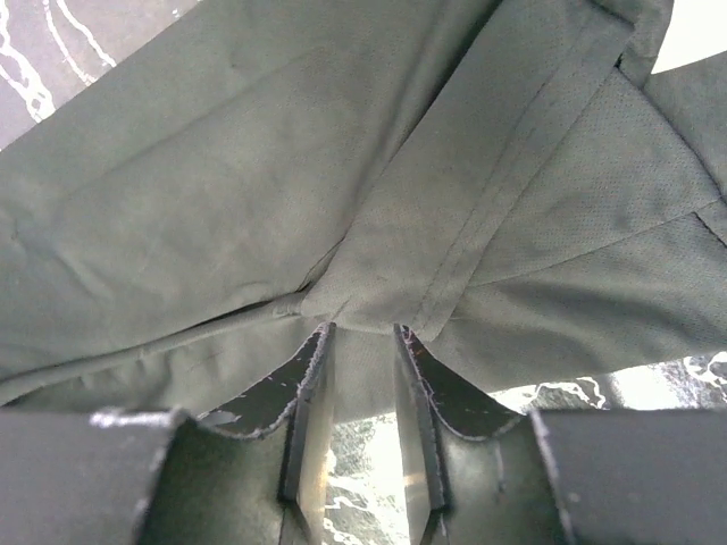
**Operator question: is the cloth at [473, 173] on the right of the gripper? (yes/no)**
yes

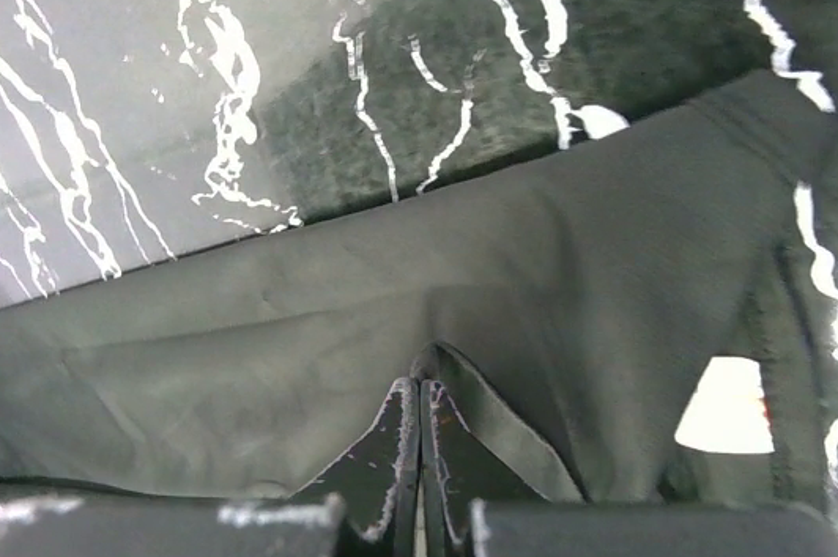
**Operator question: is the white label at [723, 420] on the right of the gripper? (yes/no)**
yes

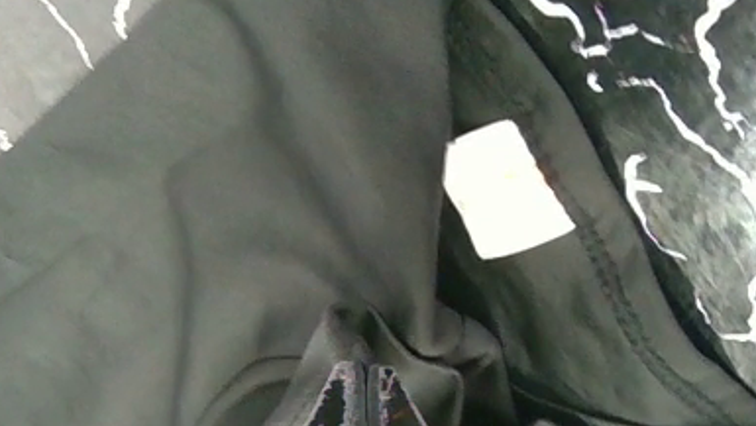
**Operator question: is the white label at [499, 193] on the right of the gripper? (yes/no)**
yes

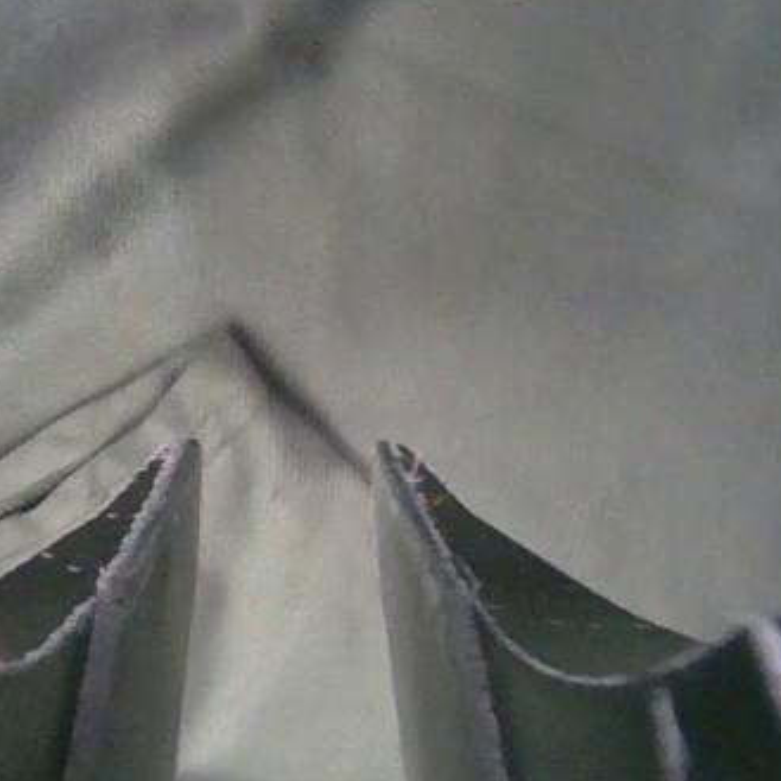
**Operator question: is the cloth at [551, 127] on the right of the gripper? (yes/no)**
yes

